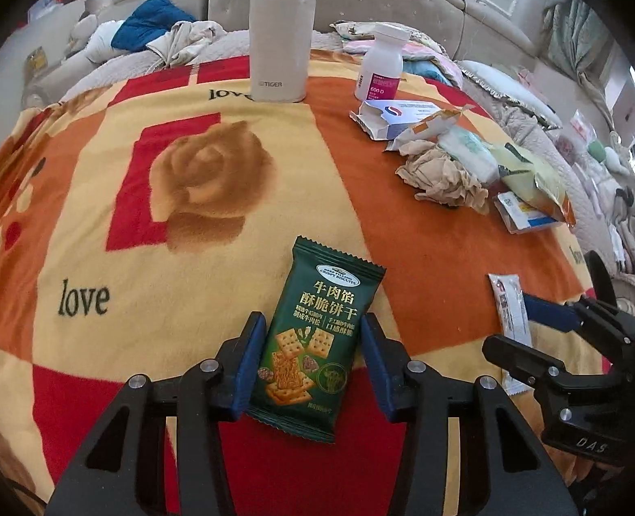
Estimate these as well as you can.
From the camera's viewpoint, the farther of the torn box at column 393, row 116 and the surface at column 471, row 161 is the torn box at column 393, row 116.
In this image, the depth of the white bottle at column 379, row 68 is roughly 0.211 m.
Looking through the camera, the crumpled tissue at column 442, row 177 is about 0.157 m away.
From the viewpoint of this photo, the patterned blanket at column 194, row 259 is 0.134 m away.
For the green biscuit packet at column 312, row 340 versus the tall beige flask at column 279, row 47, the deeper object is the tall beige flask.
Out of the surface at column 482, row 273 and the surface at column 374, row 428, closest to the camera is the surface at column 374, row 428.
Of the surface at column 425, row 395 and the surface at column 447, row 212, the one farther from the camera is the surface at column 447, row 212.
